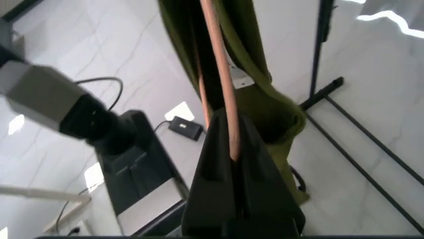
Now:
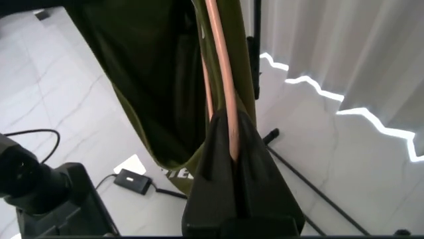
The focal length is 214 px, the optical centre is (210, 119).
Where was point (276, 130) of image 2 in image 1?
[340, 79]
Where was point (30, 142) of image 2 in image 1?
[95, 89]
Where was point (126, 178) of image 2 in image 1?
[180, 124]
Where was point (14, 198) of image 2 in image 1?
[92, 141]
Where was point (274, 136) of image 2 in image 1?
[337, 86]
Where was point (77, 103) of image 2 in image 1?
[130, 52]
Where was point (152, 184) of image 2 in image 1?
[203, 131]
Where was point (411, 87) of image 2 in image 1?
out of view
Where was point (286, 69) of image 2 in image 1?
[361, 2]
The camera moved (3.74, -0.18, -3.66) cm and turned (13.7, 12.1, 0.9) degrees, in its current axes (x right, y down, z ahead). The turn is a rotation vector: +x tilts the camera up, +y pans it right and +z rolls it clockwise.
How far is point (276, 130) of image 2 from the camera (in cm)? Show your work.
Match in image 1: (340, 79)
Lens distortion: small
Without the rotation = (340, 79) rotated by (-13.7, -12.1, -0.9) degrees = (283, 131)
Parallax in x = 283 - 276 = 7 px, too small to triangulate
Depth ≈ 127.2 cm
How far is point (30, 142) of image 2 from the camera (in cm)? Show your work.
Match in image 1: (95, 89)
Lens distortion: small
Without the rotation = (95, 89) rotated by (-13.7, -12.1, -0.9) degrees = (29, 142)
Parallax in x = 29 - 30 = -1 px, too small to triangulate
Depth ≈ 156.0 cm
